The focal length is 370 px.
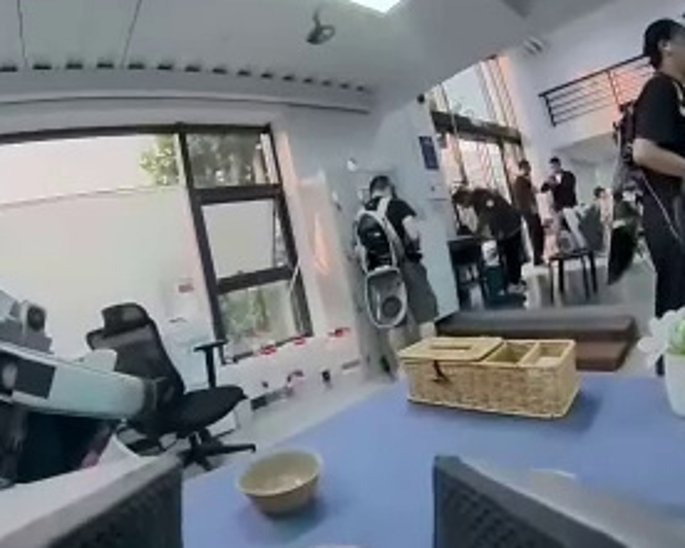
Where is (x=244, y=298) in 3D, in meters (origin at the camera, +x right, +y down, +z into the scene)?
(-0.918, 0.232, 3.407)

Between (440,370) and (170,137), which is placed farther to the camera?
(170,137)

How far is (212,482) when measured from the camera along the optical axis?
0.54 meters

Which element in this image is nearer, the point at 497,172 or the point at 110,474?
the point at 110,474

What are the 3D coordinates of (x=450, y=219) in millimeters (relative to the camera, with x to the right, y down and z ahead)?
(1329, -670, 4519)

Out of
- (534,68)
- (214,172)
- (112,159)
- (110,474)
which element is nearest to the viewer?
(110,474)

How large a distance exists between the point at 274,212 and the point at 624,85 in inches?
197.10

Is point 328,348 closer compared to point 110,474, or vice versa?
point 110,474

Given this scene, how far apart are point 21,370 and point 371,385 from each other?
3.11 m

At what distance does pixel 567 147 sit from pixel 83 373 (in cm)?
637.6

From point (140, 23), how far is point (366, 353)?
3.18 metres

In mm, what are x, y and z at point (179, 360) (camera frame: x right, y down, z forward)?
(-1106, 597, 2359)

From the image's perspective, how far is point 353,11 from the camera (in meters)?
2.59

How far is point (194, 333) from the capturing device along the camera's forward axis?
2475mm

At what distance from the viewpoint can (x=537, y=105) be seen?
519.6 cm

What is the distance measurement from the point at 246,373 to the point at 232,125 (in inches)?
95.67

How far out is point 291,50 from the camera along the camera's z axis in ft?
9.78

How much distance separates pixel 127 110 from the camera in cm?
265.9

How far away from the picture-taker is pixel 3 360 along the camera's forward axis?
15.6 centimetres

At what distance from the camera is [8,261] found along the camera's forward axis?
7.238ft

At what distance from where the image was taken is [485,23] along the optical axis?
2962 millimetres

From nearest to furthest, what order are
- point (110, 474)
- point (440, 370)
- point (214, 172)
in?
1. point (110, 474)
2. point (440, 370)
3. point (214, 172)

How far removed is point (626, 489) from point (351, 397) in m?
2.66
